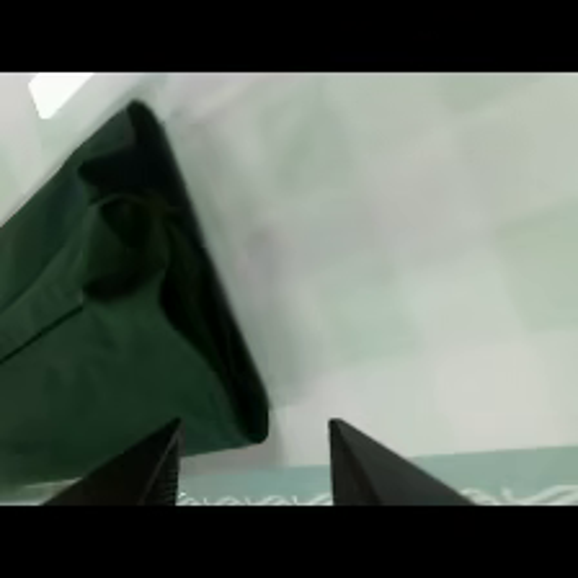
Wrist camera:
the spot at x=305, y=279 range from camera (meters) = 0.26
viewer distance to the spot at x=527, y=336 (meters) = 0.21
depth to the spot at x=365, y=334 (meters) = 0.25
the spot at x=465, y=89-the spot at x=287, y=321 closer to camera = spot at x=465, y=89
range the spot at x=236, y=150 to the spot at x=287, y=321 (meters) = 0.08
